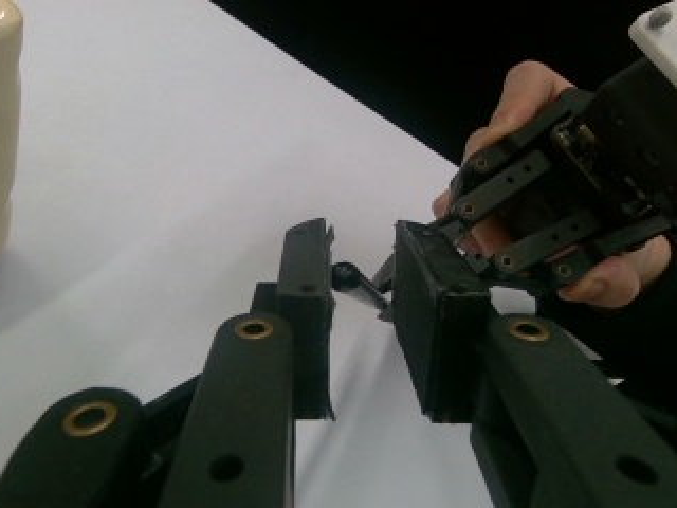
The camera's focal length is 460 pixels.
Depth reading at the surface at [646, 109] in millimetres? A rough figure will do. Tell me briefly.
161 mm or so.
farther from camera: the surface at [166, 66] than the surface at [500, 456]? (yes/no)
yes
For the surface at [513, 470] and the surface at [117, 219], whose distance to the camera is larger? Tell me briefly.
The surface at [117, 219] sits farther back.
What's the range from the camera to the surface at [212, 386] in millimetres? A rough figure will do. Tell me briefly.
Close to 60 mm.
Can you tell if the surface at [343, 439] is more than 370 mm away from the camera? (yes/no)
no
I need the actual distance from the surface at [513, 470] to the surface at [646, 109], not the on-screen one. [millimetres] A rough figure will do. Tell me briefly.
The distance is about 146 mm.
